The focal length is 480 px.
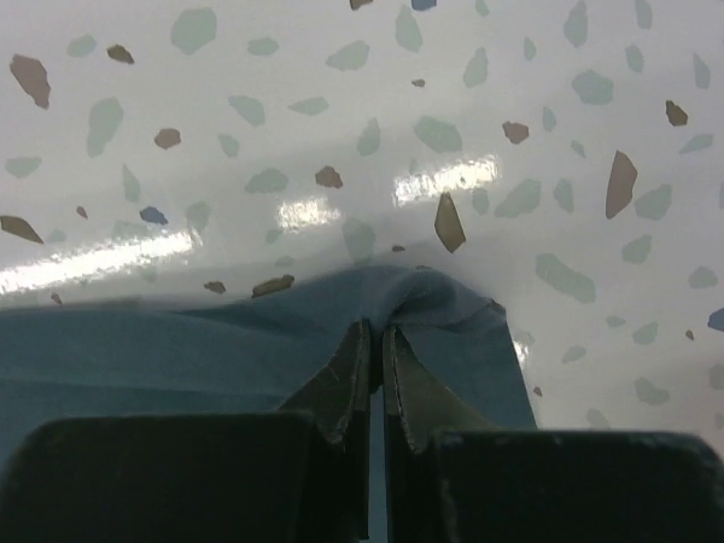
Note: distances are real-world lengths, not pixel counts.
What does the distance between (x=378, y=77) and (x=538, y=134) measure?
69 mm

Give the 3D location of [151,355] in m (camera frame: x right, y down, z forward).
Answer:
(-0.087, 0.035, 0.198)

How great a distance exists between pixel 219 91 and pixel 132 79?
34 millimetres

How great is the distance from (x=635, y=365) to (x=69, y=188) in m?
0.252

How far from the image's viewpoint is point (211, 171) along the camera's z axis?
19.3cm

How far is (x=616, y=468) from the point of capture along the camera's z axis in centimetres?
3.1

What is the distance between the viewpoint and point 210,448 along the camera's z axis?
0.108 ft

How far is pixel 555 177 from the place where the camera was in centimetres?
19.4

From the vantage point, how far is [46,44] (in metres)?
0.185

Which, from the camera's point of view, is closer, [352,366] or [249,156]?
[352,366]

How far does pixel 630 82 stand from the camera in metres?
0.189

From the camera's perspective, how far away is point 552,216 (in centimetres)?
19.6

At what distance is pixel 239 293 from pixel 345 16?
11.8 cm

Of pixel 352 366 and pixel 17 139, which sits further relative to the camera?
pixel 17 139

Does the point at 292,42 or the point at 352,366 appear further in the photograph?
the point at 292,42

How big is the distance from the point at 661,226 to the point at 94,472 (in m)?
0.223

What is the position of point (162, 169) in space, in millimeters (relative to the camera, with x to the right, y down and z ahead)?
(-80, -41, 192)

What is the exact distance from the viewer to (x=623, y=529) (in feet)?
0.094

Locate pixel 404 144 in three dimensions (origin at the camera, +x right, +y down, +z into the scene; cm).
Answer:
(1.7, -5.1, 19.2)

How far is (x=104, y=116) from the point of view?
189 mm
